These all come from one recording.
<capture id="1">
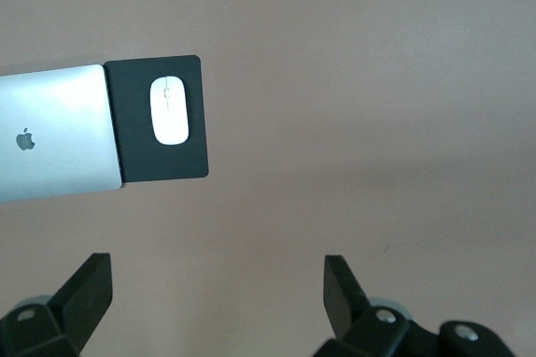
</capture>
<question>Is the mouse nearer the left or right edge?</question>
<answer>Left</answer>
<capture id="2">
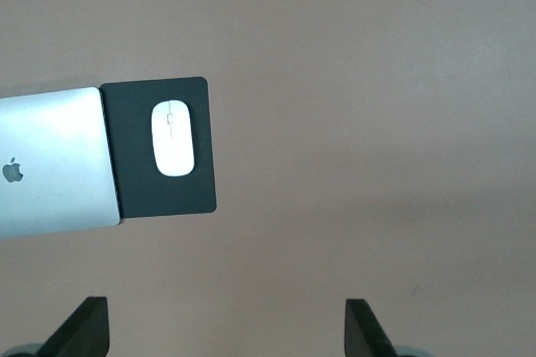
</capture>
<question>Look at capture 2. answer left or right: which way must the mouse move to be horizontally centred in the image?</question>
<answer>Right</answer>
